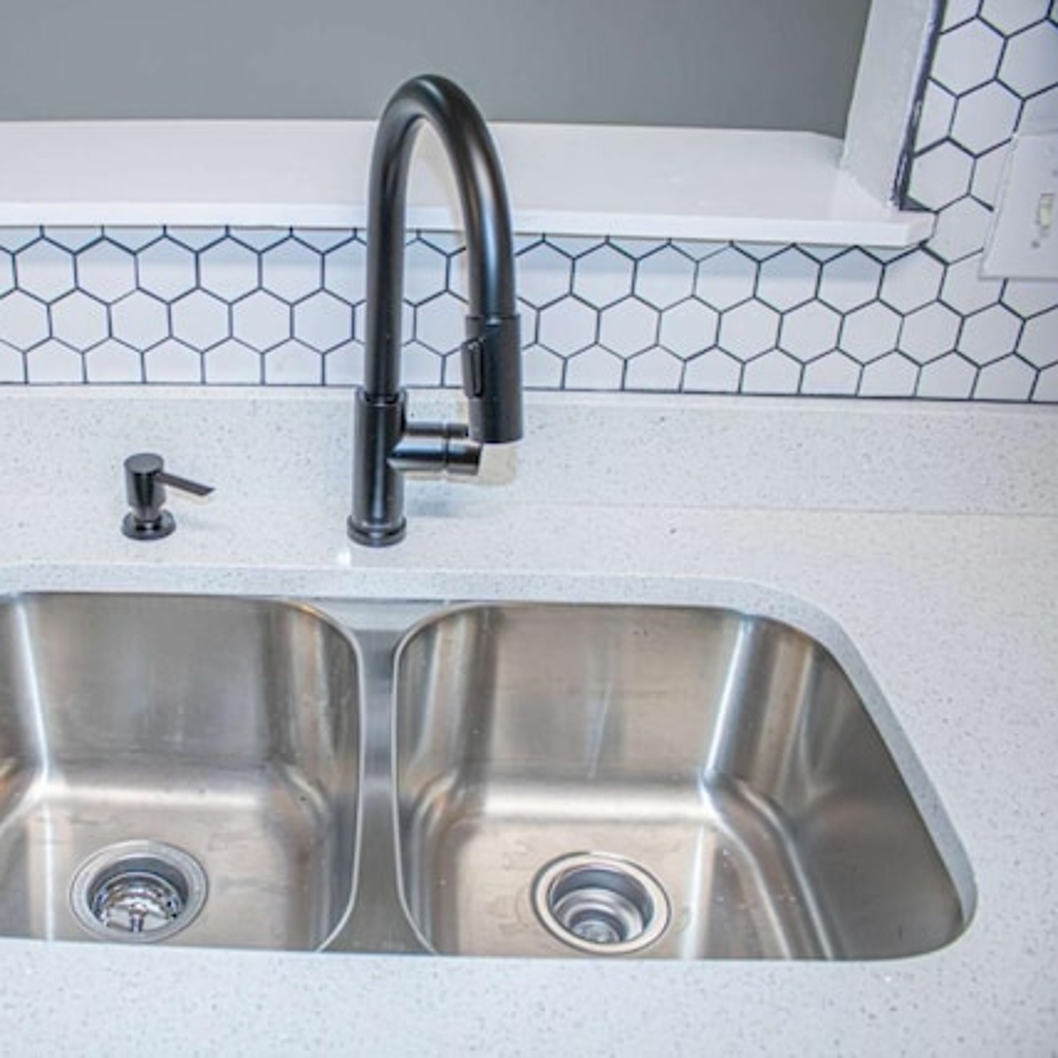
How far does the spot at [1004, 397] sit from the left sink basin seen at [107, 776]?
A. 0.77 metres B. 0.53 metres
A
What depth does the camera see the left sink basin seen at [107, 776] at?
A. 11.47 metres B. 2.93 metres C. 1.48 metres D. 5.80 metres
C
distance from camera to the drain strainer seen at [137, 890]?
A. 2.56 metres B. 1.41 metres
B
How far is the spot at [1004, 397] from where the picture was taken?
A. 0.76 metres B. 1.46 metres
B
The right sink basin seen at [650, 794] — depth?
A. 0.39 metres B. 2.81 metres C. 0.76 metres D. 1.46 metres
D
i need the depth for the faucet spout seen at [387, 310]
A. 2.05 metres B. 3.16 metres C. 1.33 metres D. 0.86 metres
C
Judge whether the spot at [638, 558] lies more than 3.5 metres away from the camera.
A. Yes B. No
B
